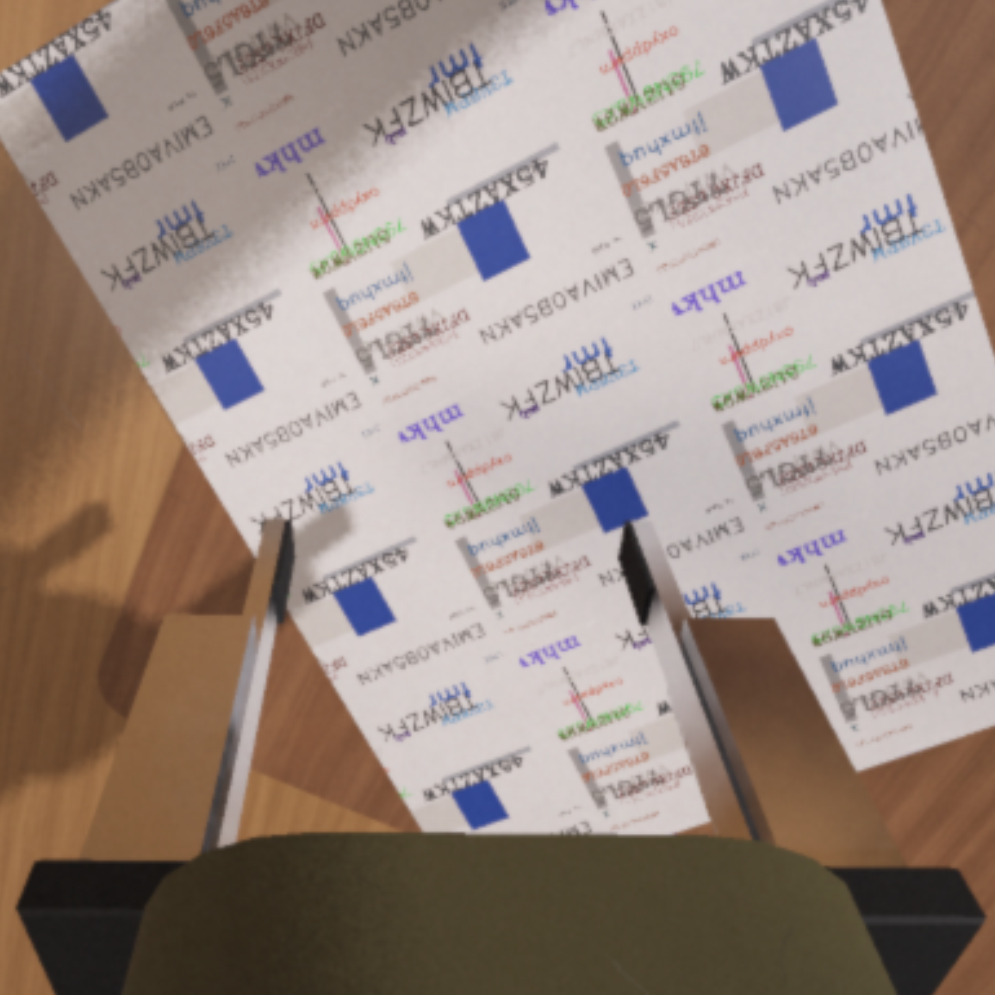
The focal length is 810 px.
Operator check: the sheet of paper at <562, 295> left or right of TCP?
right
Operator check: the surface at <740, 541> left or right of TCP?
right
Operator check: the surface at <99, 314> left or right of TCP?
left
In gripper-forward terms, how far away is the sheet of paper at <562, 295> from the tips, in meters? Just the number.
0.084
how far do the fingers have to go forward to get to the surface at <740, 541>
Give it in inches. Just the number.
2.5
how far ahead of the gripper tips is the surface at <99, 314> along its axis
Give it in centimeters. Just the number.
9.1
